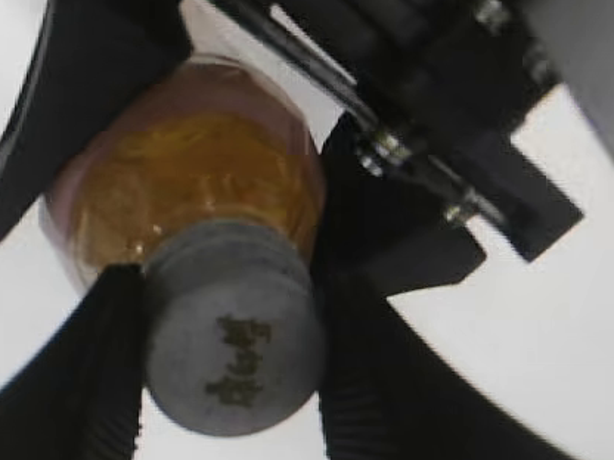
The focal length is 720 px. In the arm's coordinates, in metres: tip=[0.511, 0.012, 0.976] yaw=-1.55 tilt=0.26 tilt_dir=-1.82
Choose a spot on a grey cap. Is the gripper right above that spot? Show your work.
Grey cap: pixel (235, 348)
Going straight down, the gripper lands at: (235, 326)
Gap right in the image ≈ -0.005 m
Gap up in the image ≈ 0.009 m, after correcting for the viewing angle (in raw pixels, the point is below the landing spot)
Image right, in the arm's axes = (cos(yaw), sin(yaw)) = (cos(-1.55), sin(-1.55)) = (0.021, -1.000)
Image up, in the arm's axes = (-sin(yaw), cos(yaw)) = (1.000, 0.021)
Move = gap right × image right + gap up × image up = -0.005 × (0.021, -1.000) + 0.009 × (1.000, 0.021) = (0.009, 0.005) m
New position = tip + move = (0.511, 0.012) + (0.009, 0.005) = (0.520, 0.017) m
Distance to move = √(0.009² + 0.005²) = 0.010 m
Lined up (within 0.02 m)? 0.010 < 0.02, so yes
